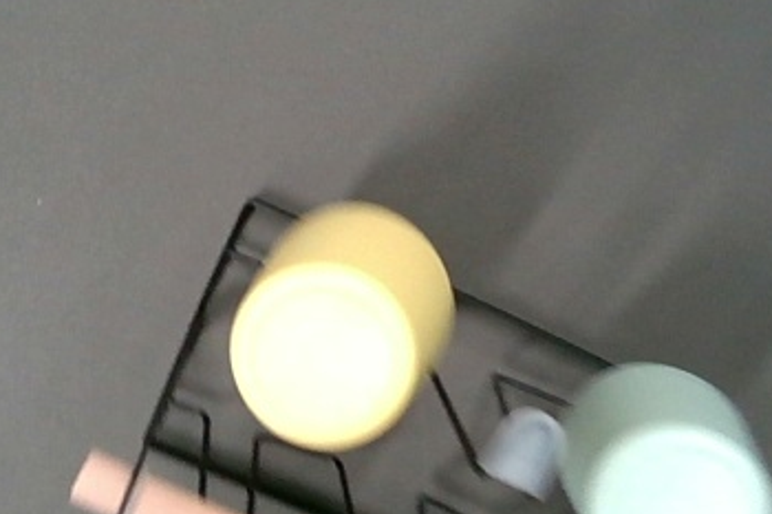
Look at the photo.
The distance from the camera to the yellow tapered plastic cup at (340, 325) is 9.9 inches.
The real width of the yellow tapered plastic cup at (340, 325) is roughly 2.3 inches.
